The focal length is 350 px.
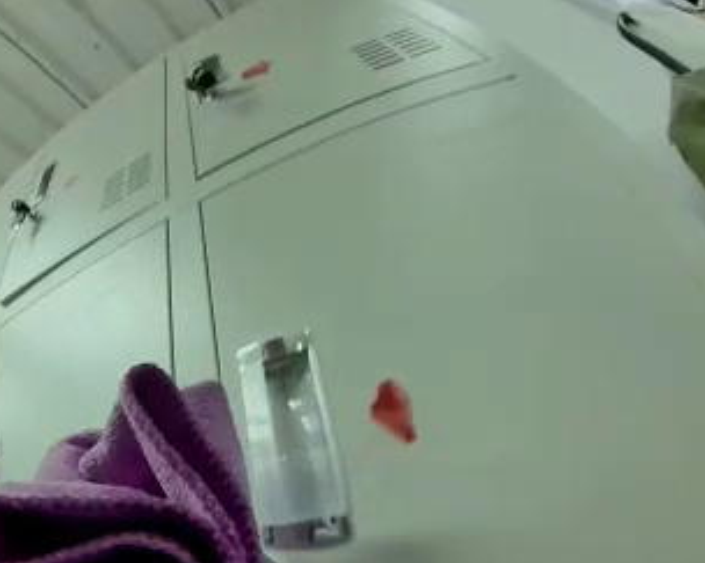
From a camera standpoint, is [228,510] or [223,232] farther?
[223,232]

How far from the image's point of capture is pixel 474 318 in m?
0.177

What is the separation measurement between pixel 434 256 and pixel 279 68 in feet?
0.962

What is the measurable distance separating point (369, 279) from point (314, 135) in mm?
144

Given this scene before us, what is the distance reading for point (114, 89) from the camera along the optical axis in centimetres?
53.9

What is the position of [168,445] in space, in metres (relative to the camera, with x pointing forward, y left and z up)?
(0.075, 0.047, -0.042)

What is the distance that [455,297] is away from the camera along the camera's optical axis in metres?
0.185

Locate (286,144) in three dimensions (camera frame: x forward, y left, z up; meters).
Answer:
(0.284, 0.047, 0.110)

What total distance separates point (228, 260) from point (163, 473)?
6.84 inches

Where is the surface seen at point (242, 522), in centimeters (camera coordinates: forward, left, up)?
(7.0, 2.4, -5.9)

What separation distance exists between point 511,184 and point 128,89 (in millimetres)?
596

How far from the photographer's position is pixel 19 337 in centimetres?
24.6

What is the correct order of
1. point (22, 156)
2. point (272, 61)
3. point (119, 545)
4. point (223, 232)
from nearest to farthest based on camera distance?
point (119, 545)
point (223, 232)
point (272, 61)
point (22, 156)

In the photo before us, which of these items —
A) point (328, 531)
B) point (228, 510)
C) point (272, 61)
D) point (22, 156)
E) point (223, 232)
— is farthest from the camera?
point (22, 156)

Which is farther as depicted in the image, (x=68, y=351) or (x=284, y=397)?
(x=68, y=351)

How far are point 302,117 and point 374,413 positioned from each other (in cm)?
24.9

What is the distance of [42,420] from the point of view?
18.5cm

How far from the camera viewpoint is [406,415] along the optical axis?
156mm

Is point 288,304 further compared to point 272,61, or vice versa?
point 272,61

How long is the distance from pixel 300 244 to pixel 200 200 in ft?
0.364

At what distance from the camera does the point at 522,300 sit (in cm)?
17.8

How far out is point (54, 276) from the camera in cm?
27.8

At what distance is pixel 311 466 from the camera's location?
0.483 feet
